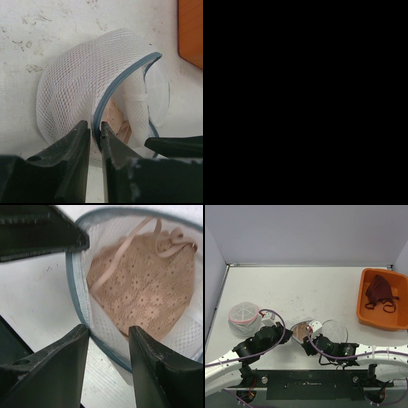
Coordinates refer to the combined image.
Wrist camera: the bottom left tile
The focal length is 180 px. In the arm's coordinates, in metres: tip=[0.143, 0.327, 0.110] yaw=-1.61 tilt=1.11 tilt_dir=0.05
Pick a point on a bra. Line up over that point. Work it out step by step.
Bra: pixel (145, 285)
Where the gripper would land: (107, 328)
Offset right in the image ≈ 0.033 m
Offset up in the image ≈ 0.071 m
Image right, in the arm's axes = (cos(yaw), sin(yaw)) = (cos(-1.61), sin(-1.61)) = (-0.039, -0.999)
Image up, in the arm's axes = (-sin(yaw), cos(yaw)) = (0.999, -0.039)
Move = offset right × image right + offset up × image up = 0.033 × (-0.039, -0.999) + 0.071 × (0.999, -0.039) = (0.070, -0.036) m
New position = tip + move = (0.143, 0.327) + (0.070, -0.036) = (0.213, 0.291) m
Length of the move = √(0.070² + (-0.036)²) = 0.079 m
Lined up before moving (within 0.02 m)? 0.079 ≥ 0.02, so no
